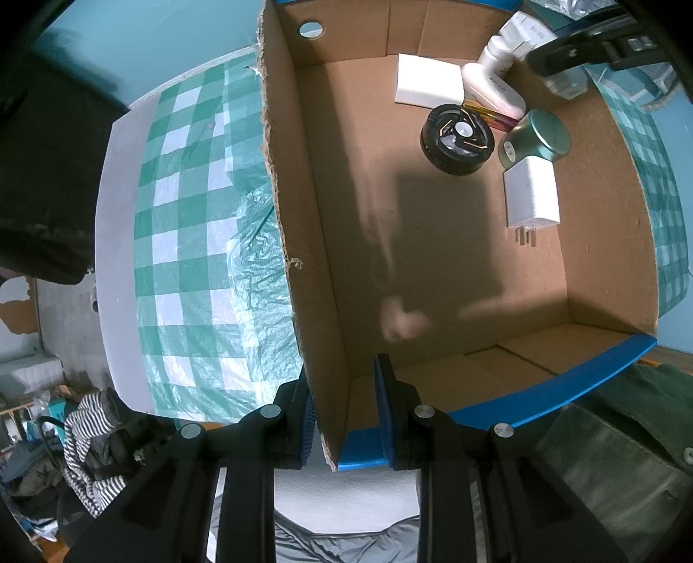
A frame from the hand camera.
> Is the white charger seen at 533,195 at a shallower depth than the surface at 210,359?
Yes
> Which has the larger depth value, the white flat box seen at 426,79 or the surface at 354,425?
white flat box seen at 426,79
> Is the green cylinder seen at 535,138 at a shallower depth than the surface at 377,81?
Yes
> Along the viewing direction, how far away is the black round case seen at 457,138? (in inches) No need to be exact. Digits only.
6
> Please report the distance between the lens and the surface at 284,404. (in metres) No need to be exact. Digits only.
0.09
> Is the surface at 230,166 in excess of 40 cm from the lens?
No
